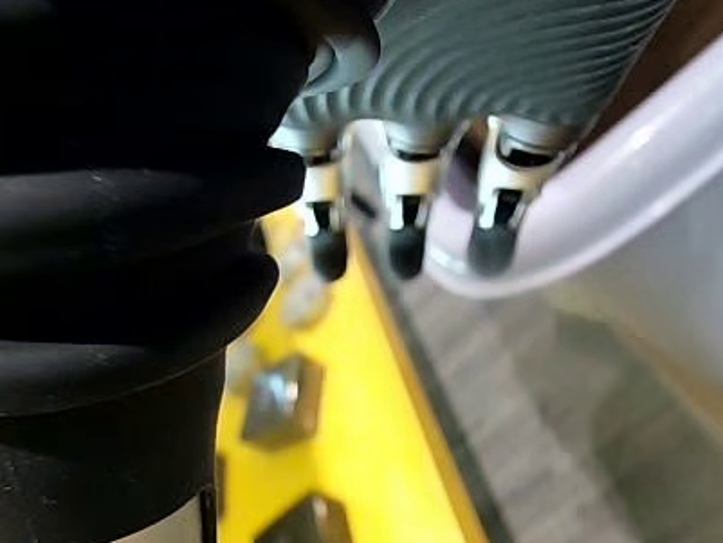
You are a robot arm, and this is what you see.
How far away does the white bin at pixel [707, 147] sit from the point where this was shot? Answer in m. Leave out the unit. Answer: 0.163
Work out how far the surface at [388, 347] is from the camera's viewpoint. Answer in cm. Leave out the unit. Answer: 63.0
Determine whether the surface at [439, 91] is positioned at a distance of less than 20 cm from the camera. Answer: yes
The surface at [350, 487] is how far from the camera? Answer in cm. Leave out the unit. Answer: 54.9
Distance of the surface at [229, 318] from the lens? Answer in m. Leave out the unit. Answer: 0.059
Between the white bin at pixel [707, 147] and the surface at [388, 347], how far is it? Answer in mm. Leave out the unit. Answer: 487
